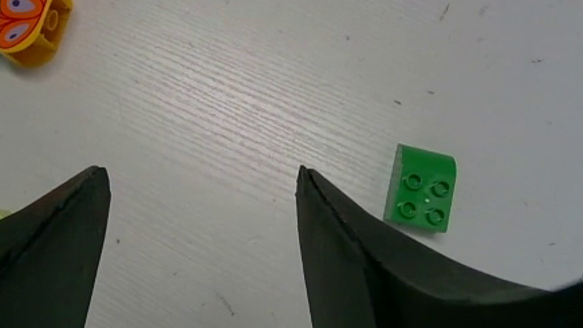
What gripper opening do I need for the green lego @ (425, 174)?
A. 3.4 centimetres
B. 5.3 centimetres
A
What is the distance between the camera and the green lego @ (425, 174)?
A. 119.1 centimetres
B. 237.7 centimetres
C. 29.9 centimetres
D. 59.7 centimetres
C
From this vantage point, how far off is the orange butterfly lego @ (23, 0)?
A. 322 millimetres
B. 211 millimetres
A
